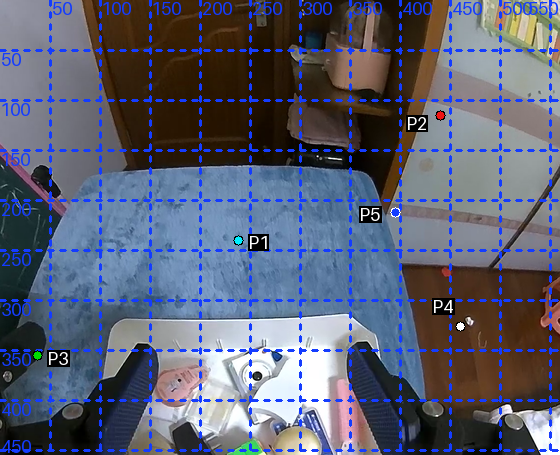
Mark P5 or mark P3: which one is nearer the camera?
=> mark P3
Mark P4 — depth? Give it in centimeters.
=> 111.7
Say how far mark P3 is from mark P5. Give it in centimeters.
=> 110.9
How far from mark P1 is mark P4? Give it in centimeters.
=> 111.7
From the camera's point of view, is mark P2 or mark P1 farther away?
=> mark P2
